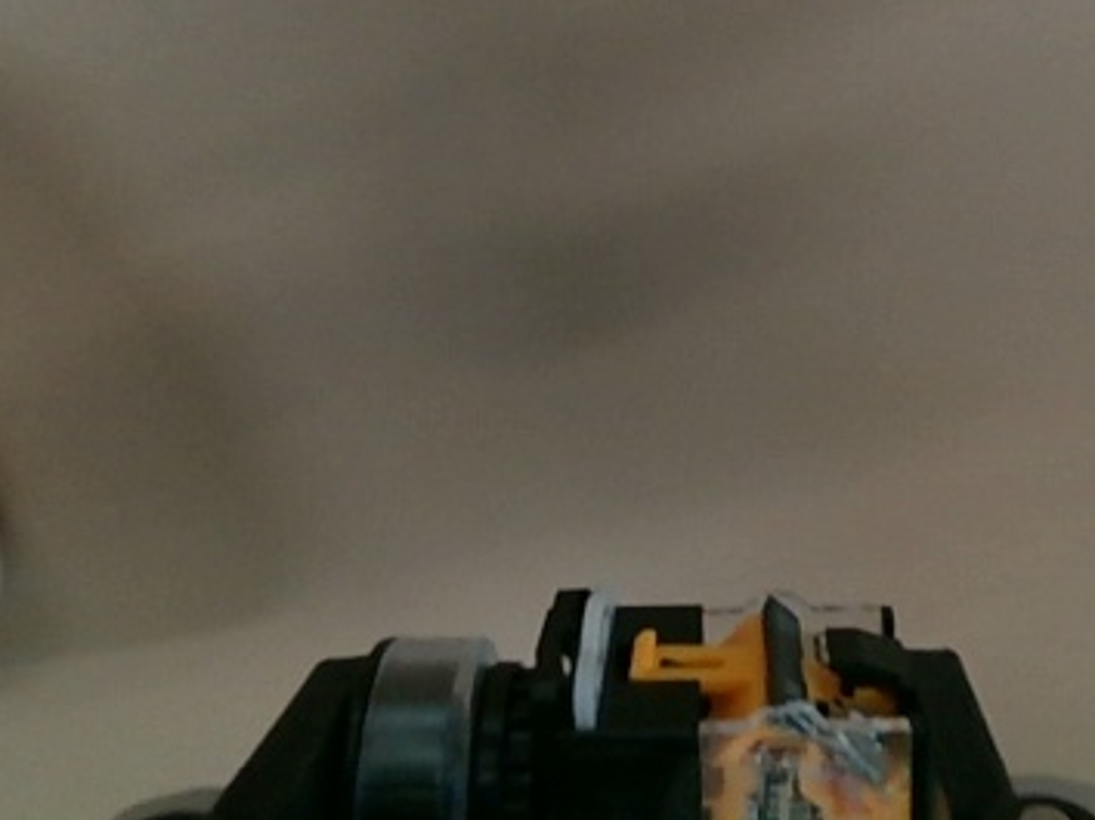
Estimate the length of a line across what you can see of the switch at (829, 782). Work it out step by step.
Actual size ≈ 2.4 cm
Edge pixels: (702, 817), (911, 761)
Size in the image = √((911 - 702)² + (817 - 761)²) = 216 px
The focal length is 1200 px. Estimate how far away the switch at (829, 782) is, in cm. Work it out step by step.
Distance = focal length × actual size / size in the image = 1200 × 2.4 / 216 = 13.3 cm
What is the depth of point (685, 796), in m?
0.129
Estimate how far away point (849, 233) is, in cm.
35.7
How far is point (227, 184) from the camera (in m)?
0.368
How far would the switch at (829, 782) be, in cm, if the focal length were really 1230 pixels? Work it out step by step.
Distance = focal length × actual size / size in the image = 1230 × 2.4 / 216 = 13.7 cm
